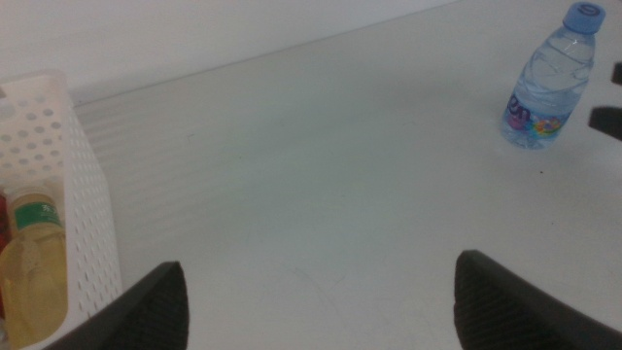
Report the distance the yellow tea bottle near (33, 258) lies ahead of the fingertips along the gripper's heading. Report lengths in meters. Approximately 0.213 m.
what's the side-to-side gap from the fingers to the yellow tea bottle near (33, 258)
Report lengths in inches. Left: 9.0 in.
